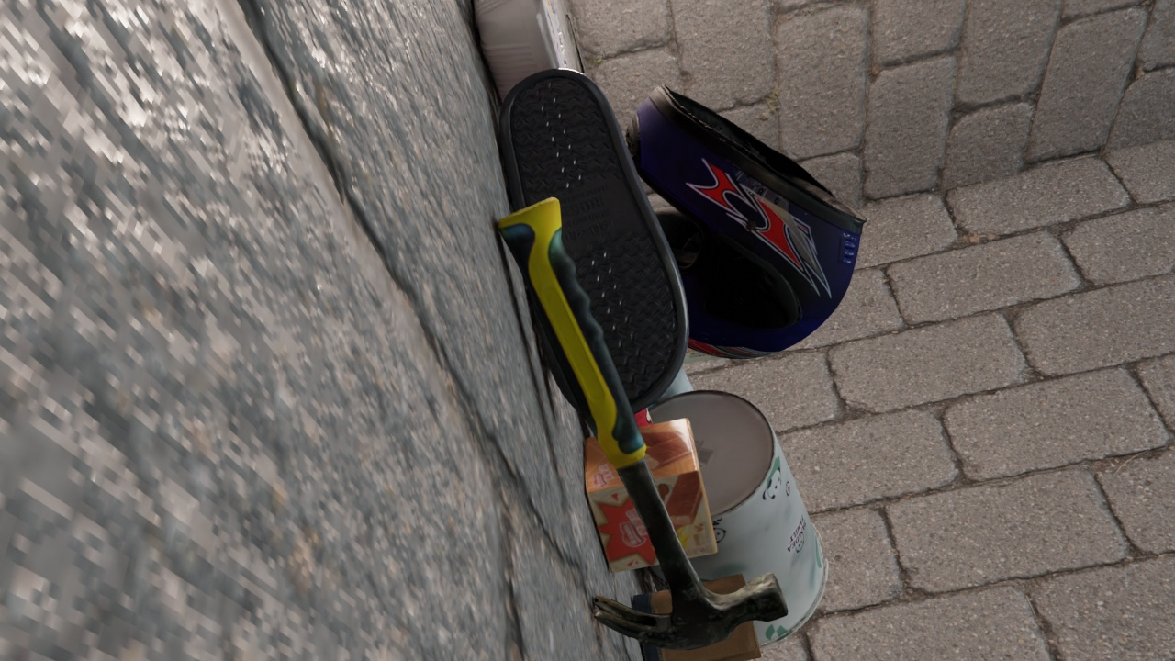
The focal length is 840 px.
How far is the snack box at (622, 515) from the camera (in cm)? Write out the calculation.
Edges: (659, 422), (688, 558)
Actual span ~ 12.0 cm
Span in the image = sqrt((688 - 659)**2 + (558 - 422)**2) = 139 px
Depth = focal length * actual span / span in the image = 840 * 12.0 / 139 = 72.5 cm
